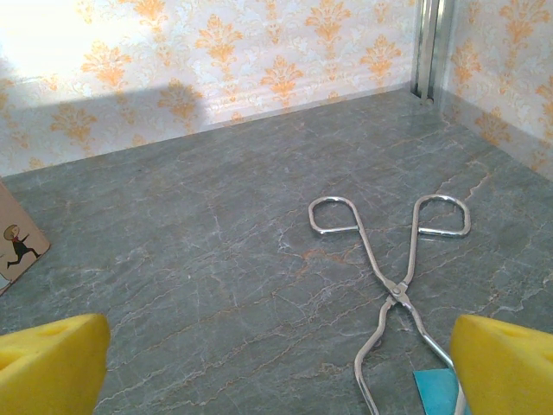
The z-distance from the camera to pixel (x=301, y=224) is 10.8 inches.
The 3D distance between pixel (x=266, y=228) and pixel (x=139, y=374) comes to 5.3 inches.
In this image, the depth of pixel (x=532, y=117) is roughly 13.6 inches.
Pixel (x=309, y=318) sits 8.0 inches from the camera.
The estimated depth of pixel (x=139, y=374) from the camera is 7.5 inches.
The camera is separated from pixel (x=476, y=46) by 15.7 inches.
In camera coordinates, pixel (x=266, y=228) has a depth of 10.8 inches.
